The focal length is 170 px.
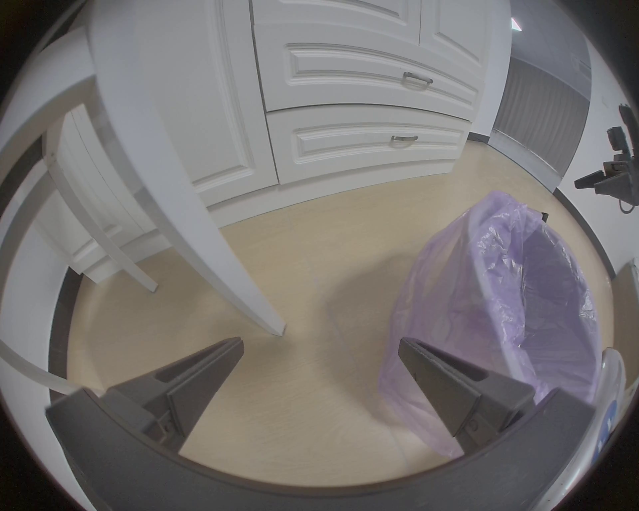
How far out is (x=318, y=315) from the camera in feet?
1.02

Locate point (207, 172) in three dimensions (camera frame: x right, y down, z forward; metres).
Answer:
(-0.253, -0.190, 0.328)

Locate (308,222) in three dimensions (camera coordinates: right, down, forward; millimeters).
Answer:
(-28, -90, 459)

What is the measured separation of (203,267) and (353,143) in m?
0.47

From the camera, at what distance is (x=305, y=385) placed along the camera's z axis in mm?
237

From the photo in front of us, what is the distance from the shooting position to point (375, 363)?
9.94 inches

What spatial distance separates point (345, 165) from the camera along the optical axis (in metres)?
0.46

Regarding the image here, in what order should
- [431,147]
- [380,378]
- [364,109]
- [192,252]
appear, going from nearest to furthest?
1. [192,252]
2. [380,378]
3. [364,109]
4. [431,147]

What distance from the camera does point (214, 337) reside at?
28.3 cm

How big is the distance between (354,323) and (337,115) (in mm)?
456

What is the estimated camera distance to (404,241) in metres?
0.41

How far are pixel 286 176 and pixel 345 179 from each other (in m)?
0.19

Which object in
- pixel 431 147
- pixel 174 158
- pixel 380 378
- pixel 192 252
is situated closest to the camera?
pixel 174 158

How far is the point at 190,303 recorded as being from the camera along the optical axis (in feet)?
1.07

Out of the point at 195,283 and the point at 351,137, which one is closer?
the point at 195,283

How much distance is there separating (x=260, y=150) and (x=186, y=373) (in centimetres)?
41.8

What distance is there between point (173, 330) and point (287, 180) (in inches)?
17.74

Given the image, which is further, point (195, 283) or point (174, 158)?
point (195, 283)

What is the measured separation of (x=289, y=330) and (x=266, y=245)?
218mm

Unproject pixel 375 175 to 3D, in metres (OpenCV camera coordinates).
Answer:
(0.189, -0.270, 0.527)

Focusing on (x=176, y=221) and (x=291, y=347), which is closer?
(x=176, y=221)

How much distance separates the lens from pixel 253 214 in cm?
47.6

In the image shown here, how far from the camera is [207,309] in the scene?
1.040 feet
